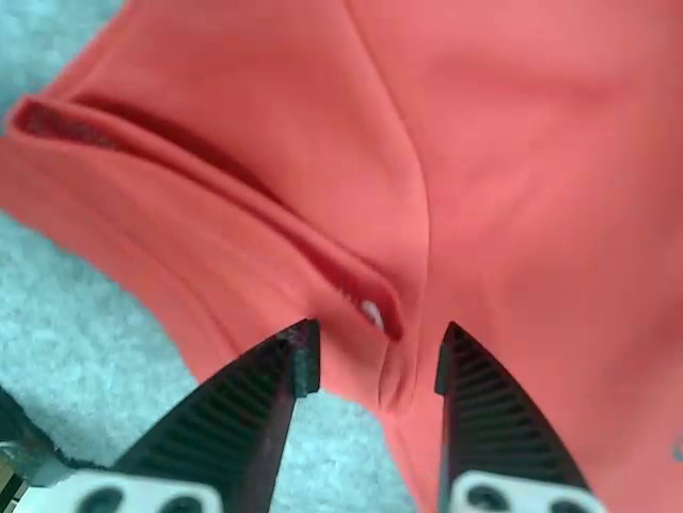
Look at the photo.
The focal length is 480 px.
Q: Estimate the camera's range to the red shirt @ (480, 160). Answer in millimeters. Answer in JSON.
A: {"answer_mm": 116}
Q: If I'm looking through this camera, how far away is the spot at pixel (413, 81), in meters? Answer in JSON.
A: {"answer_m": 0.106}
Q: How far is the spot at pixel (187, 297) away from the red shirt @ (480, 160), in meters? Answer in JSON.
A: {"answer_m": 0.093}
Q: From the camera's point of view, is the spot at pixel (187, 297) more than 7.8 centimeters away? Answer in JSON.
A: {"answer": true}
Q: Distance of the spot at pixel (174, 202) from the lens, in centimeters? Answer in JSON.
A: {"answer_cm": 12.1}
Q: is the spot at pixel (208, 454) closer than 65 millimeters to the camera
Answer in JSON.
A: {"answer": false}
